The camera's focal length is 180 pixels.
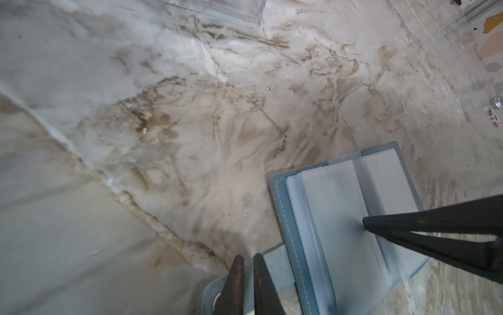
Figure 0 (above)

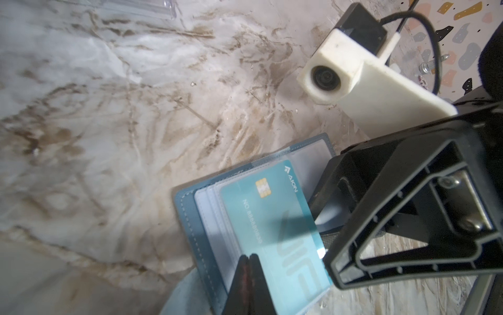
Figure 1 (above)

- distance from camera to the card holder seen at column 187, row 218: 10.2 cm
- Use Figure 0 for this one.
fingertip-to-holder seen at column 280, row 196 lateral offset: 2.1 cm right
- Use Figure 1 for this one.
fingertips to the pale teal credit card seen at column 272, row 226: 2.6 cm
